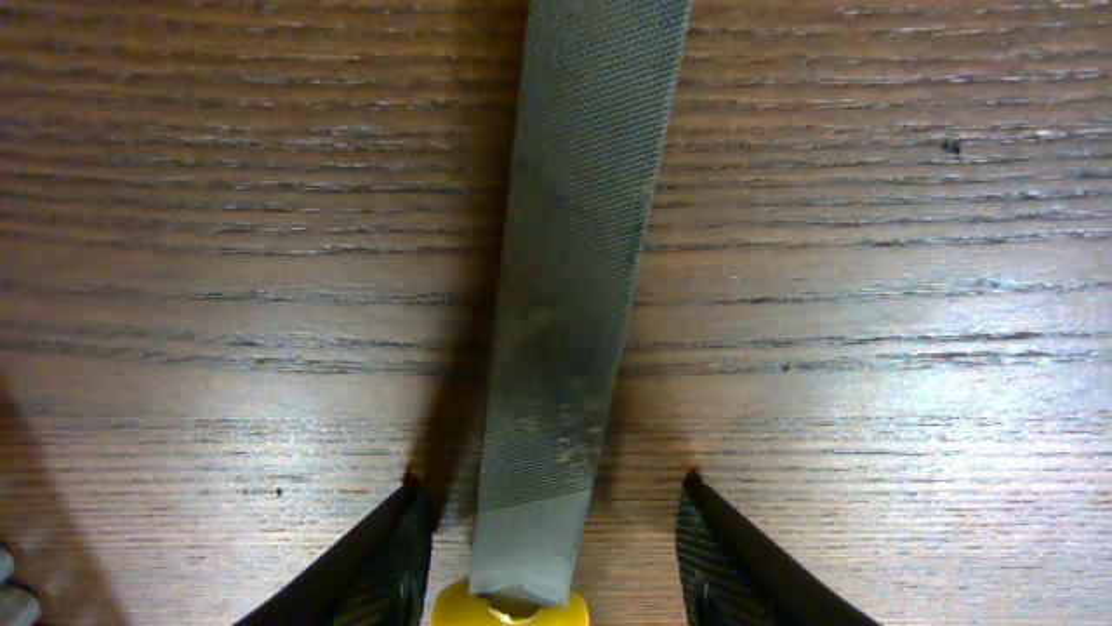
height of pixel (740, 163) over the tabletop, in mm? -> 0 mm
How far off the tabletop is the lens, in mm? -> 63 mm
